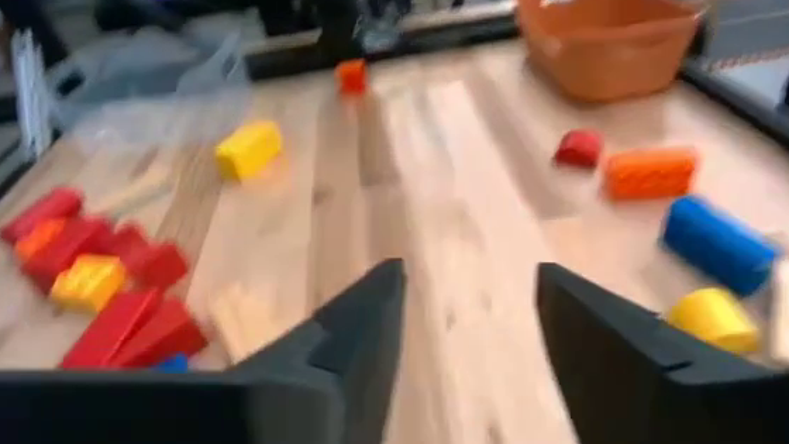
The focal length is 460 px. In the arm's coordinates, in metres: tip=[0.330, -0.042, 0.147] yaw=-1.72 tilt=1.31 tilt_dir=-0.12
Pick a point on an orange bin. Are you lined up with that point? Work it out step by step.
Orange bin: pixel (614, 31)
Where the gripper would land, going straight down: below the picture
Gap right in the picture ~ 0.153 m
Gap up in the picture ~ 0.359 m
Picture right, in the arm's axes = (cos(yaw), sin(yaw)) = (cos(-1.72), sin(-1.72)) = (-0.149, -0.989)
Picture up, in the arm's axes = (-sin(yaw), cos(yaw)) = (0.989, -0.149)
Move = gap right * picture right + gap up * picture up = 0.153 * (-0.149, -0.989) + 0.359 * (0.989, -0.149) = (0.332, -0.205) m
New position = tip + move = (0.330, -0.042) + (0.332, -0.205) = (0.662, -0.247) m
Distance to move = sqrt(0.332**2 + (-0.205)**2) = 0.390 m
Lined up (within 0.02 m)? 0.390 >= 0.02, so no
